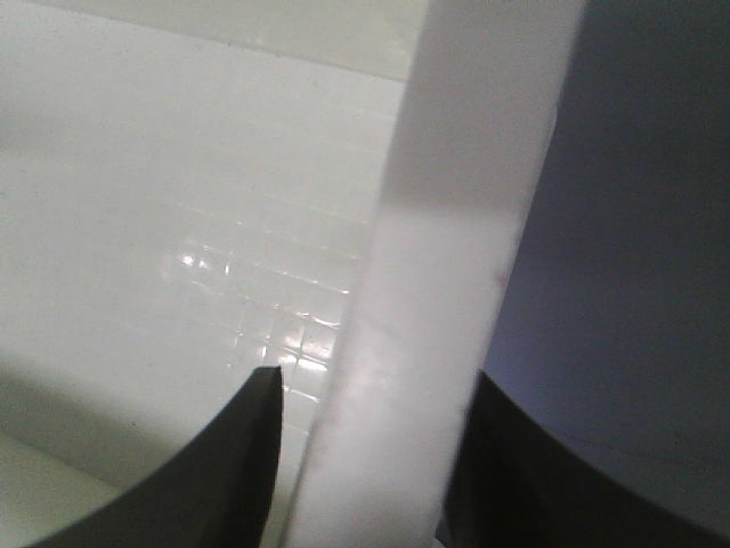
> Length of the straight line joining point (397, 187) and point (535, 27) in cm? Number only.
2.8
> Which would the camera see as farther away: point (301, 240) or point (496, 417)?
point (301, 240)
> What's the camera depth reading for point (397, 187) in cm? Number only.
7.9
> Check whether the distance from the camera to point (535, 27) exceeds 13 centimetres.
no
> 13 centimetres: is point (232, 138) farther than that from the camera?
yes
